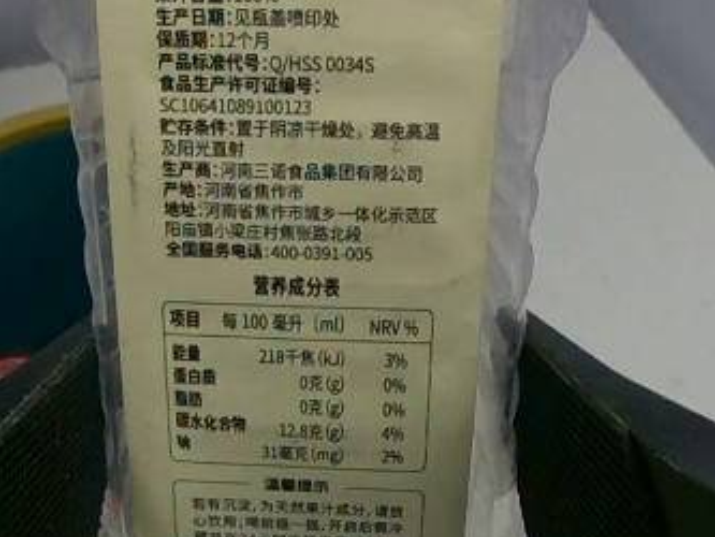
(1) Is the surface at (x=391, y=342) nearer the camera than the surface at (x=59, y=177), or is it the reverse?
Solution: surface at (x=391, y=342)
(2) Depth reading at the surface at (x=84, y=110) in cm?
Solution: 10.8
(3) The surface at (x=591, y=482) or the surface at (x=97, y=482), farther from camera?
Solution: surface at (x=97, y=482)
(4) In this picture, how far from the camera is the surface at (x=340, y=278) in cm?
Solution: 11.2
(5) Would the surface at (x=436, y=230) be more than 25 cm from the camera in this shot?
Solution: no
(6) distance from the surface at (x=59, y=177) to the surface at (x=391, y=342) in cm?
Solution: 31.9
